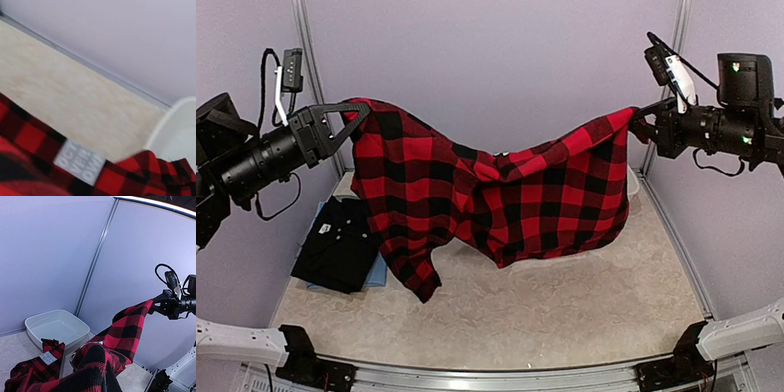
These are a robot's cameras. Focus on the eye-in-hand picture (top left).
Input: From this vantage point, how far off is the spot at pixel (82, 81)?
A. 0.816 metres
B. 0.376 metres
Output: A
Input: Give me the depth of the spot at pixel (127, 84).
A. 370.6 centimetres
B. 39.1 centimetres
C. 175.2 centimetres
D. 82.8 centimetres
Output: D
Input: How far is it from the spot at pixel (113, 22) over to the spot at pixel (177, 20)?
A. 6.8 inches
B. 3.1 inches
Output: A
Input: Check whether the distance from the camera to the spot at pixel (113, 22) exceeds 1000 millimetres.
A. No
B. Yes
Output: A
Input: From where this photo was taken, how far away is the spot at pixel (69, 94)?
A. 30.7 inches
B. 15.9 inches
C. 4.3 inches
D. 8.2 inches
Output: A
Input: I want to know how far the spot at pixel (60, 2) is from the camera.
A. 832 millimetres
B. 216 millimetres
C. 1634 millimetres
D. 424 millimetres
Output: A
